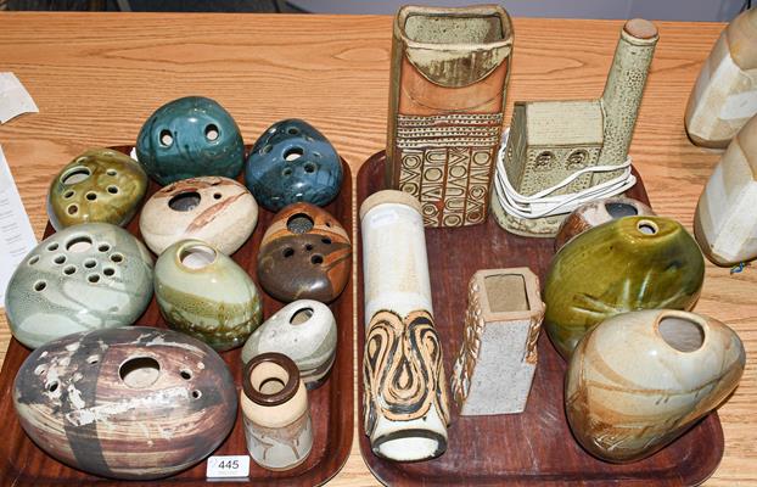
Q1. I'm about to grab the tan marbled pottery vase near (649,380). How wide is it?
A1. Around 0.17 meters

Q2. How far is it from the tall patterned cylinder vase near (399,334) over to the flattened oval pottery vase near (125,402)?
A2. Around 0.28 meters

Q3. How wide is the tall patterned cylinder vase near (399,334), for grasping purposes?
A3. Around 0.07 meters

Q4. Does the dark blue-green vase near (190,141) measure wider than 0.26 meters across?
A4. No

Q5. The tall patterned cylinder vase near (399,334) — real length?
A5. Around 0.27 meters

